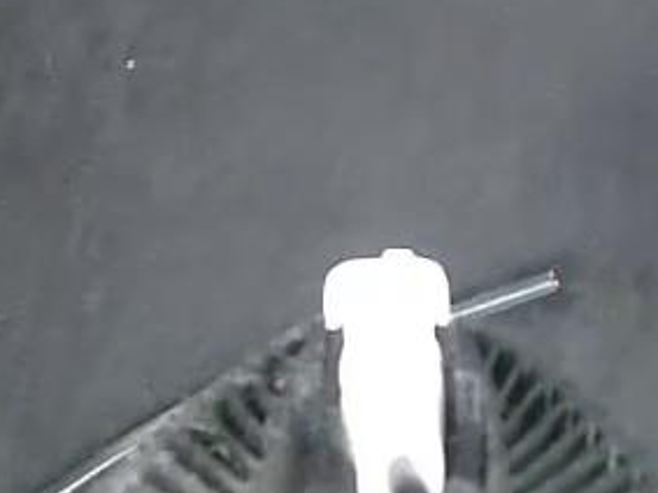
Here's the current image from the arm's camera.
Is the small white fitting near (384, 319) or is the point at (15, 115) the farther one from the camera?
The point at (15, 115).

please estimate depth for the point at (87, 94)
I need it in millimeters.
Its depth is about 198 mm.

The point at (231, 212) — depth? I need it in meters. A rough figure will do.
It's 0.20 m away.

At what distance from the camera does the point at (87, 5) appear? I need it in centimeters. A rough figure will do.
The point at (87, 5) sits about 20 cm away.

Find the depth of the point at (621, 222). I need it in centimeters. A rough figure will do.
Somewhere near 20 cm.

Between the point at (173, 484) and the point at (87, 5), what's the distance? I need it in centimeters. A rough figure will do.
About 12 cm.

